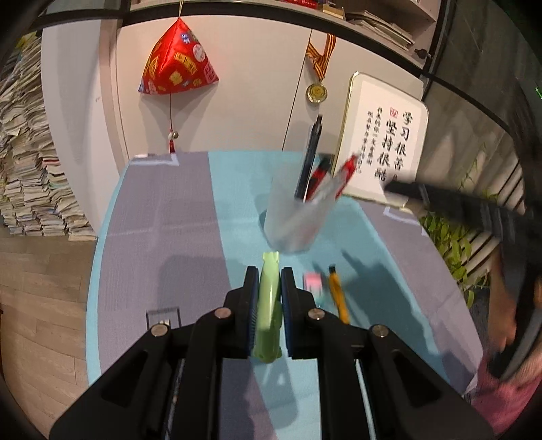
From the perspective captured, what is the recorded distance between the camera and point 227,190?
1.066ft

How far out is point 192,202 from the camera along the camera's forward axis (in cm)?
29.3

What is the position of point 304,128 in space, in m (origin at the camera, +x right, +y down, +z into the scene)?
(0.104, -0.301, 0.625)

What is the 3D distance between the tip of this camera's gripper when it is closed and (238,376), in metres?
0.122

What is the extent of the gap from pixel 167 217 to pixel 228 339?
0.245 meters

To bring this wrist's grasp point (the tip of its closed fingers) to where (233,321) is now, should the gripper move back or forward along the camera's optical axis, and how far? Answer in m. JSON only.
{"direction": "back", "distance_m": 0.058}

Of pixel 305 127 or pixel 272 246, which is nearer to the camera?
pixel 272 246

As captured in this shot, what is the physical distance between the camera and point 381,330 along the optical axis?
0.062 metres

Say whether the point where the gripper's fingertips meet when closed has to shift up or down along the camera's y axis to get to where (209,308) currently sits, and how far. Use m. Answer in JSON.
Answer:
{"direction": "down", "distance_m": 0.058}

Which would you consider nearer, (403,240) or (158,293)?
(158,293)

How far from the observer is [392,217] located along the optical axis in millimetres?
360

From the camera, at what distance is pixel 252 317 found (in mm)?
81

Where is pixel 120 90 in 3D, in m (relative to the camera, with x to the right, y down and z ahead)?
(-0.413, -0.355, 0.367)

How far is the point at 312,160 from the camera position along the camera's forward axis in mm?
218

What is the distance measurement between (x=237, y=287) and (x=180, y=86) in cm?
42.6

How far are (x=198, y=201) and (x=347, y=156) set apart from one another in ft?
0.873

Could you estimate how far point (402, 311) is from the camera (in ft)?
0.755

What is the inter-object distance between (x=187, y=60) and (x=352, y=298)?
1.659ft

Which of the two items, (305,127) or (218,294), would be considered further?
(305,127)

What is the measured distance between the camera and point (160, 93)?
373 mm

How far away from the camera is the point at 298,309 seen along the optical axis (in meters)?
0.081

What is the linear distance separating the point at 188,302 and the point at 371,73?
0.761 meters

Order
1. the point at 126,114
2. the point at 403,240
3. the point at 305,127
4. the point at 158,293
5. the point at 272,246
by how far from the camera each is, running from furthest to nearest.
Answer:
the point at 305,127, the point at 126,114, the point at 403,240, the point at 272,246, the point at 158,293

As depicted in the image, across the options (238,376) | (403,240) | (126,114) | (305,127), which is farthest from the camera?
(305,127)

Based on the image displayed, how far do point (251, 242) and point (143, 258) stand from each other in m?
0.142

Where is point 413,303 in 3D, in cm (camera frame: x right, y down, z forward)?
(21.2, 12.4, 24.0)

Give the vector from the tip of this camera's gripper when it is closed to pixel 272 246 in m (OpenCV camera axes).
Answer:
(0.001, -0.002, 0.134)
